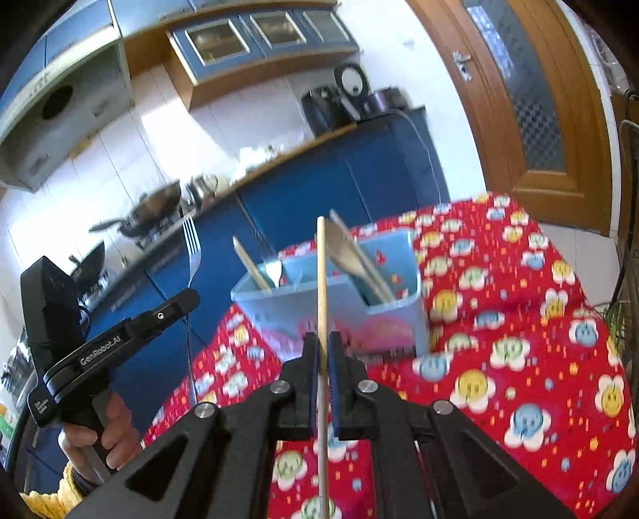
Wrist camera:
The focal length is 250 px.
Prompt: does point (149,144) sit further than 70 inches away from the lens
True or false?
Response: false

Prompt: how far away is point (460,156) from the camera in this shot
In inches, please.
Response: 47

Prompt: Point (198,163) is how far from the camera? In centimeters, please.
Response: 104

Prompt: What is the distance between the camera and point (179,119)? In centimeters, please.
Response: 92

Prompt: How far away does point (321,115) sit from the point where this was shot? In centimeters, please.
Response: 106

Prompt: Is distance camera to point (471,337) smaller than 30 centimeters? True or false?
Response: true

